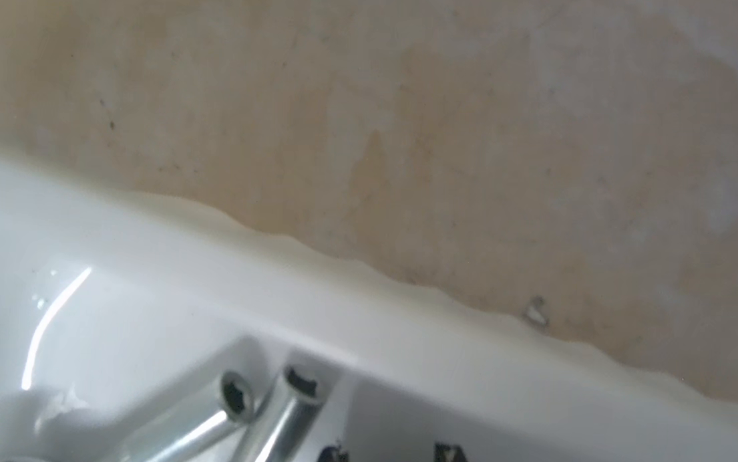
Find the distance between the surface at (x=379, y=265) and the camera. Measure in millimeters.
About 99 mm.
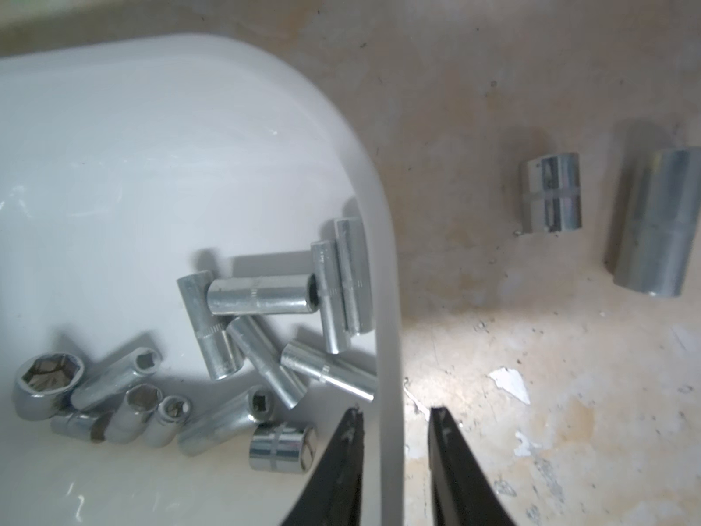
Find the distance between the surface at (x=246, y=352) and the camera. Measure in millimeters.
About 147 mm.
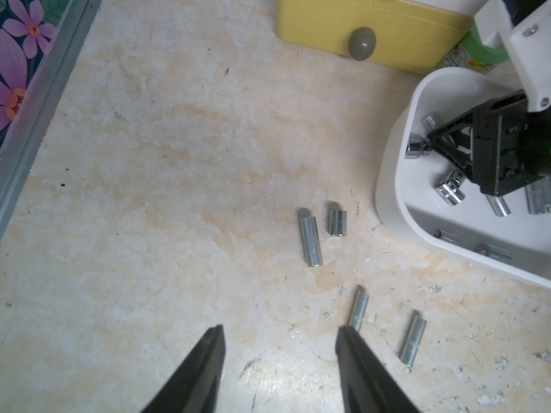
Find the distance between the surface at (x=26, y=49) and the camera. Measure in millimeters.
About 311 mm.
